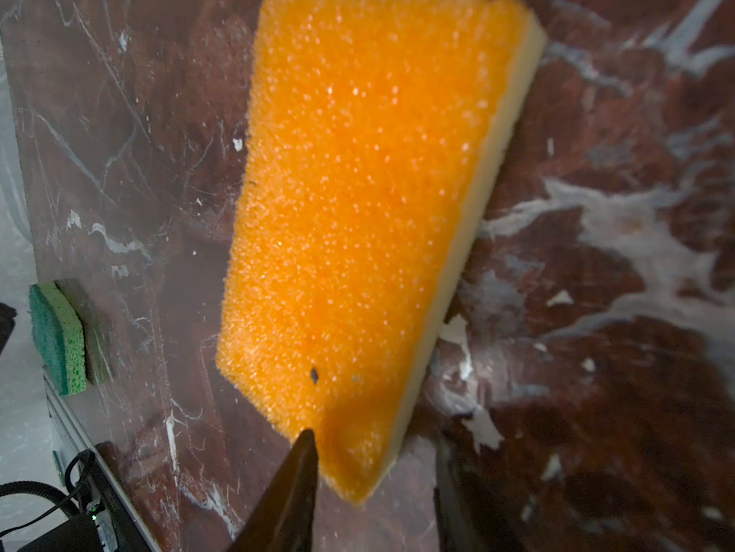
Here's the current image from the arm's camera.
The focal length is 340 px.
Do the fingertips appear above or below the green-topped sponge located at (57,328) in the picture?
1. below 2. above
1.
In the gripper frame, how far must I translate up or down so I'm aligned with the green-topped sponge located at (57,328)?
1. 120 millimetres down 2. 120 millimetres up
1.
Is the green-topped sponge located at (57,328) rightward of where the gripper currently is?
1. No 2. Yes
1.
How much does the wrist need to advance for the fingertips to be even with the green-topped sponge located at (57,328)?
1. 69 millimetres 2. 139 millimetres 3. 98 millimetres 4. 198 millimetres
4.
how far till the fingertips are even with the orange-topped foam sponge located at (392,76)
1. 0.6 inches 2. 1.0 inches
1.
